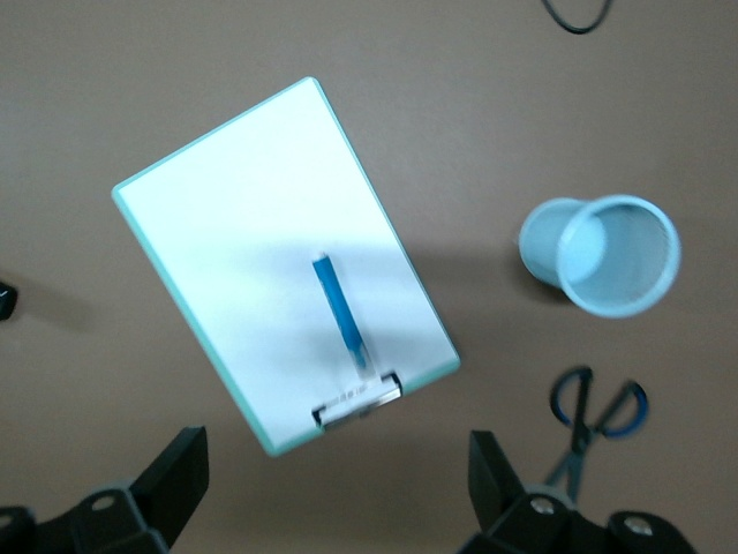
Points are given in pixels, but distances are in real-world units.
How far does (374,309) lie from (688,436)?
1.153 ft

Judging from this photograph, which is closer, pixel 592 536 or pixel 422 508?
pixel 592 536

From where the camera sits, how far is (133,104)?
410 millimetres

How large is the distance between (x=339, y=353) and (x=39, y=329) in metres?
0.304

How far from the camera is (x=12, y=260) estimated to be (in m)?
0.435

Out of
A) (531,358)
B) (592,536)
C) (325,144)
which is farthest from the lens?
(531,358)

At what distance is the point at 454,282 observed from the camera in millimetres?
434

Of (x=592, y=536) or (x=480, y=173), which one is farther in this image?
(x=480, y=173)

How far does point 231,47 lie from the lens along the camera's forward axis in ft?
1.319

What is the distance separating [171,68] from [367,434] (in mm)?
399

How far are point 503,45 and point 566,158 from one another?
4.63 inches

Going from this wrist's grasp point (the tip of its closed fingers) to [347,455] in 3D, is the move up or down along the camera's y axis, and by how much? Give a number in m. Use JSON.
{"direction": "down", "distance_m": 0.124}

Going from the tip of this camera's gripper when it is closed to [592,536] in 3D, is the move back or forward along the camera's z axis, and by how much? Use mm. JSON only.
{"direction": "back", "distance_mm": 63}

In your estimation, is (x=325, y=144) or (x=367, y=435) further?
(x=367, y=435)

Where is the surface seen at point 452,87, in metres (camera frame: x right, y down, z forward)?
(0.074, -0.175, 0.405)

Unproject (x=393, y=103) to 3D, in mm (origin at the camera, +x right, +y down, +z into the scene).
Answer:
(20, -161, 408)

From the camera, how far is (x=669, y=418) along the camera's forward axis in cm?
45.3

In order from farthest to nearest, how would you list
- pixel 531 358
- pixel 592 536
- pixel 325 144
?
pixel 531 358 > pixel 325 144 > pixel 592 536

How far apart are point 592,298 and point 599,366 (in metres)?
0.118

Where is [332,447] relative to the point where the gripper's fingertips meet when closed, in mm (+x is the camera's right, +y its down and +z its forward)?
(-30, 115, 299)

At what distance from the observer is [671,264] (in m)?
0.333

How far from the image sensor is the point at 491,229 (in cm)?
42.5

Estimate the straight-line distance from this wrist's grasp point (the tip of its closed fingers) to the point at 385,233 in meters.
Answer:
0.281

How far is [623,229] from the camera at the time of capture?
37.7 cm

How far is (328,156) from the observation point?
1.359 feet

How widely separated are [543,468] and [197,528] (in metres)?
0.376

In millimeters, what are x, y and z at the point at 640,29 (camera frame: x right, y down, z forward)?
(240, -223, 395)
